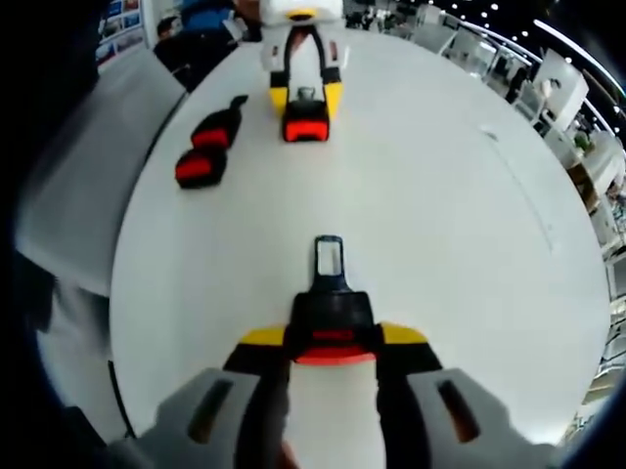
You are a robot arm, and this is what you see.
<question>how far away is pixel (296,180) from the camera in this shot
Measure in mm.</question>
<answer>194mm</answer>
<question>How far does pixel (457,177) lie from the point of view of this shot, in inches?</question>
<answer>8.4in</answer>
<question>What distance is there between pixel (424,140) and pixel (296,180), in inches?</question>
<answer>7.5in</answer>
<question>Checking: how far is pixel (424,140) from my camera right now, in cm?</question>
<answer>24.1cm</answer>
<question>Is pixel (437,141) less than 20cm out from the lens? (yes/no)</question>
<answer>No</answer>
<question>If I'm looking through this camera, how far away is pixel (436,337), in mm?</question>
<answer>133mm</answer>
